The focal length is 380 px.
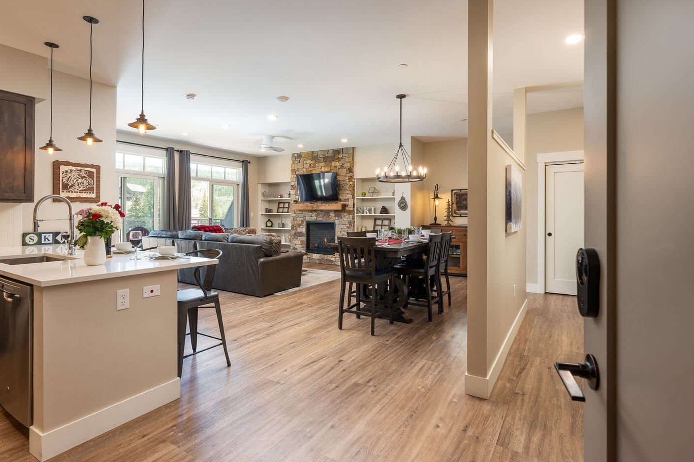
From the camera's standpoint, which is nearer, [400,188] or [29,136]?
[29,136]

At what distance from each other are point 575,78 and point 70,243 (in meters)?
5.71

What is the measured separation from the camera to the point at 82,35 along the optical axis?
3.32m

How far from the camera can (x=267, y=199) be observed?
1056cm

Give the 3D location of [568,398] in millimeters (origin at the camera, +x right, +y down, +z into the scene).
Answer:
(1501, 1142, 2688)

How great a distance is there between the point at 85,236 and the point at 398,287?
3.30 meters

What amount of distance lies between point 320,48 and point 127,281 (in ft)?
9.14

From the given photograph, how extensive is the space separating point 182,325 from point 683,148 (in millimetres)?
2813

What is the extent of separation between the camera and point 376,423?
230 cm

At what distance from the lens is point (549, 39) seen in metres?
3.60

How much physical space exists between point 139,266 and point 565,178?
5859 mm

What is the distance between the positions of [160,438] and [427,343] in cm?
243

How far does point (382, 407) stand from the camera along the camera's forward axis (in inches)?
97.8

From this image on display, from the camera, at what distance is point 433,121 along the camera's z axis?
22.3 ft

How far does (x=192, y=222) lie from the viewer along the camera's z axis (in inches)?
351

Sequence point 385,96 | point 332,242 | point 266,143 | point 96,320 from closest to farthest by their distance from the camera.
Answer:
1. point 96,320
2. point 385,96
3. point 266,143
4. point 332,242

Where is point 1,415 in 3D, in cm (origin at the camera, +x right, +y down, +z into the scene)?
(-215, 115, 227)

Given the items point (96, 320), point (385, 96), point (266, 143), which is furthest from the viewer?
point (266, 143)

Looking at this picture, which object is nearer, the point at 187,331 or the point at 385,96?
the point at 187,331

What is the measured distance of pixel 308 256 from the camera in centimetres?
979

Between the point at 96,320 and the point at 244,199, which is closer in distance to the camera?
the point at 96,320

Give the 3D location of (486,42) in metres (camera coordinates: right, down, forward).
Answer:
(0.94, -1.27, 2.57)

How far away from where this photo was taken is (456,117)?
6.51 meters
